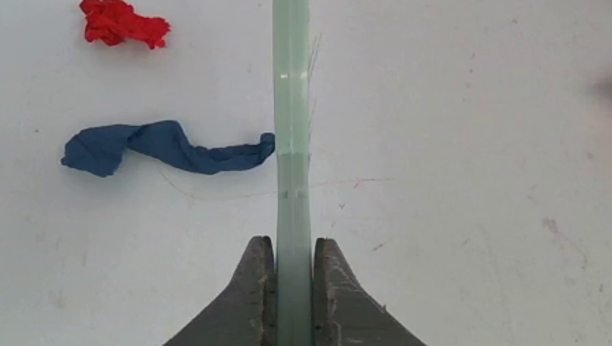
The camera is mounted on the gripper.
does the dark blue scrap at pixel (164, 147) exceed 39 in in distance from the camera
nope

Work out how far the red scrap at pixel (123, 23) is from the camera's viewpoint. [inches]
17.9 in

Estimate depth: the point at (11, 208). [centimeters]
39.1 cm

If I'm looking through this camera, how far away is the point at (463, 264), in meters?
0.389 m

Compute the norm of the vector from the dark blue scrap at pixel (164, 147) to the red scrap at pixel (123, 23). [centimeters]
11.6 cm

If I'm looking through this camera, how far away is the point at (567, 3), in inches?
20.1 in

